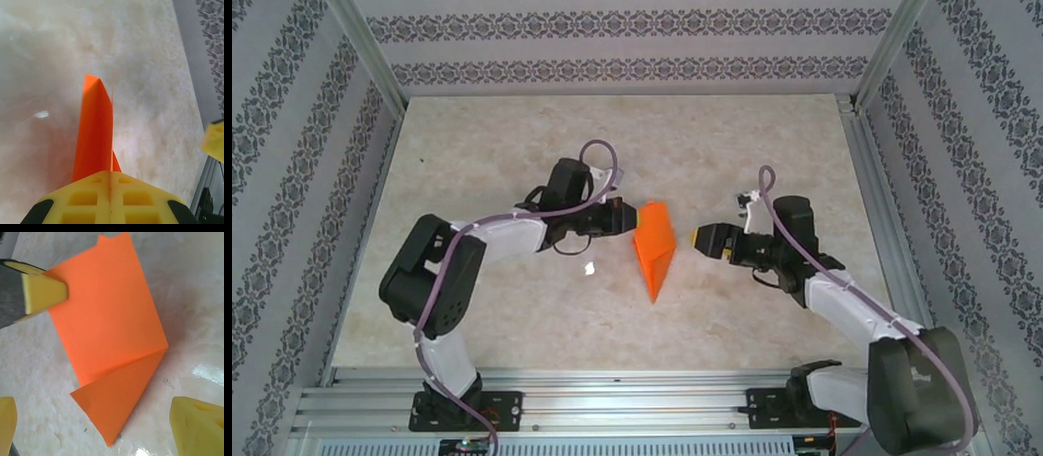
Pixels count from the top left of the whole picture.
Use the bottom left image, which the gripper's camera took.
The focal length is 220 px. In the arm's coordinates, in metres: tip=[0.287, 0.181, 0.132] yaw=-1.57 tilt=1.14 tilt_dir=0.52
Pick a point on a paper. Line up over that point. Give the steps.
Paper: pixel (109, 316)
Spot straight below the gripper: (208, 417)
Gap right in the image ≈ -0.033 m
Gap up in the image ≈ 0.075 m
Image right, in the arm's axes = (cos(yaw), sin(yaw)) = (cos(-1.57), sin(-1.57)) = (0.001, -1.000)
Image up, in the arm's axes = (-sin(yaw), cos(yaw)) = (1.000, 0.001)
Move = gap right × image right + gap up × image up = -0.033 × (0.001, -1.000) + 0.075 × (1.000, 0.001) = (0.075, 0.033) m
Goal = tip + move = (0.287, 0.181) + (0.075, 0.033) = (0.362, 0.214) m
Length of the move = √(0.075² + 0.033²) = 0.082 m
Lined up to begin with (within 0.02 m)? 0.082 ≥ 0.02, so no
